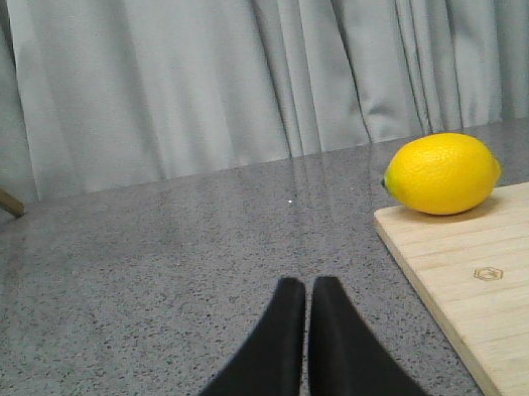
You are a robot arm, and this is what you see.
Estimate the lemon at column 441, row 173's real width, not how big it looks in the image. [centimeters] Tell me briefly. The lemon at column 441, row 173 is roughly 8.8 centimeters across.
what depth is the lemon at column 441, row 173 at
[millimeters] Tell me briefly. The lemon at column 441, row 173 has a depth from the camera of 373 millimeters.
